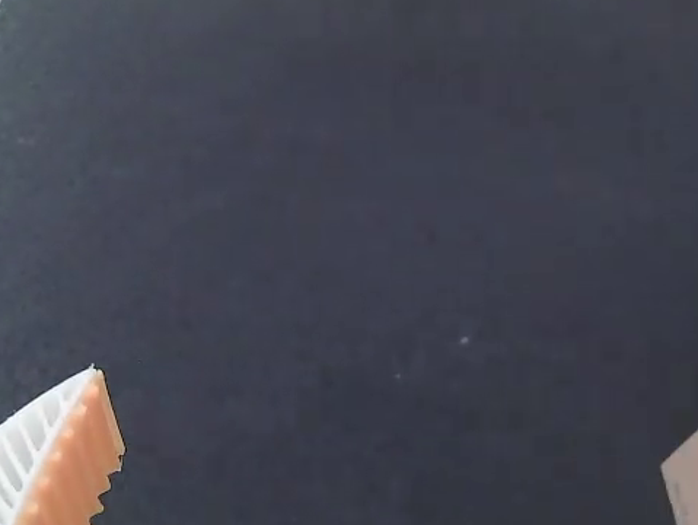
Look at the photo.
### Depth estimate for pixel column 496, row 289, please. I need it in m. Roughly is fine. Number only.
0.39

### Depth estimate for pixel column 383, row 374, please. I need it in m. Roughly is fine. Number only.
0.36

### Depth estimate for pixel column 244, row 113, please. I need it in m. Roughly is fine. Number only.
0.45

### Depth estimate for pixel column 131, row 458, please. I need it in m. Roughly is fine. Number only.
0.33

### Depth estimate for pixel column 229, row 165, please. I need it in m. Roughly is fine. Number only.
0.43

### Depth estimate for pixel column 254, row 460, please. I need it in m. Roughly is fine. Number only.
0.34

